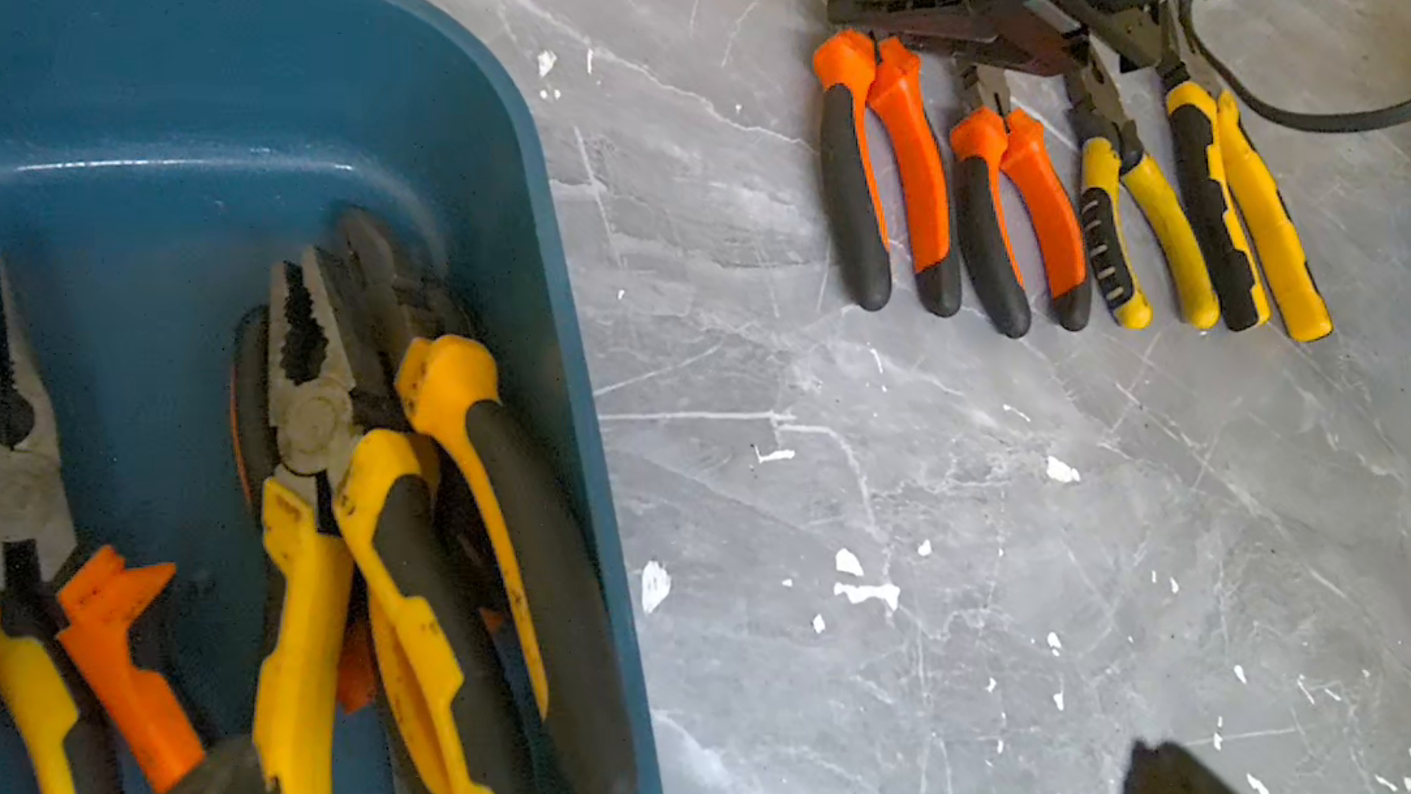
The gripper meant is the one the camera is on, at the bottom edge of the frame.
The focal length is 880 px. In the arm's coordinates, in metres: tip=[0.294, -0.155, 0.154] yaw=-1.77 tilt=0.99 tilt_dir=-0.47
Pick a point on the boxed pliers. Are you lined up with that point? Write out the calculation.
Boxed pliers: at (308, 488)
Spot straight below the gripper: (521, 776)
Gap right in the picture ≈ -0.046 m
Gap up in the picture ≈ 0.052 m
Picture right, in the arm's axes = (cos(yaw), sin(yaw)) = (cos(-1.77), sin(-1.77)) = (-0.198, -0.980)
Picture up, in the arm's axes = (-sin(yaw), cos(yaw)) = (0.980, -0.198)
Move = gap right × picture right + gap up × picture up = -0.046 × (-0.198, -0.980) + 0.052 × (0.980, -0.198) = (0.060, 0.035) m
New position = tip + move = (0.294, -0.155) + (0.060, 0.035) = (0.354, -0.120) m
Distance to move = √(0.060² + 0.035²) = 0.069 m
Lined up (within 0.02 m)? 0.069 ≥ 0.02, so no
